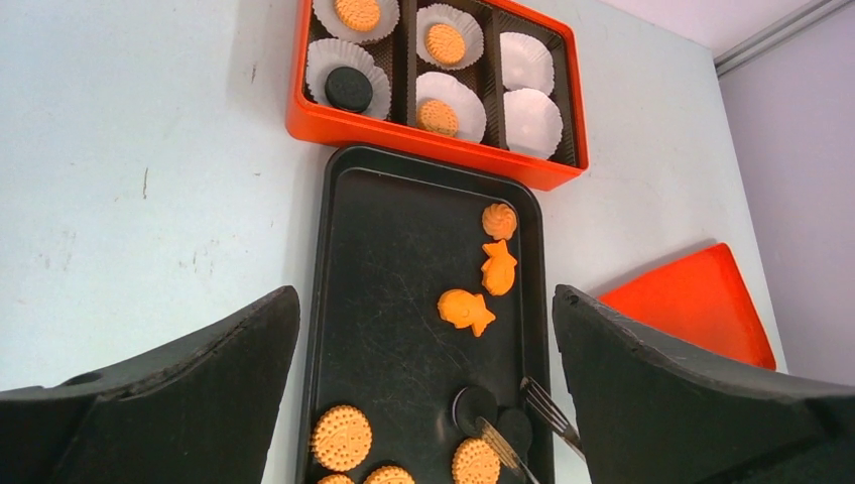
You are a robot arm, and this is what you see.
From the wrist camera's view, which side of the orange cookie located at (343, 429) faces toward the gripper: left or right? Right
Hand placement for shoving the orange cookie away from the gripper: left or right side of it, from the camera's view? Right
